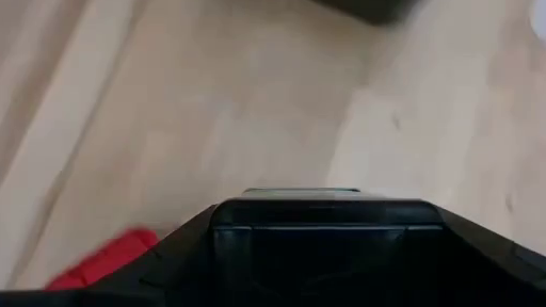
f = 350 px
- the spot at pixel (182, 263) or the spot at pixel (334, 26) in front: spot at pixel (182, 263)
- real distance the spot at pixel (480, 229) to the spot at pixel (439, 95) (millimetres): 206
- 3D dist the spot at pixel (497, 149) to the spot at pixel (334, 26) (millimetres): 158
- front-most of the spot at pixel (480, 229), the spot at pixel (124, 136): spot at pixel (480, 229)
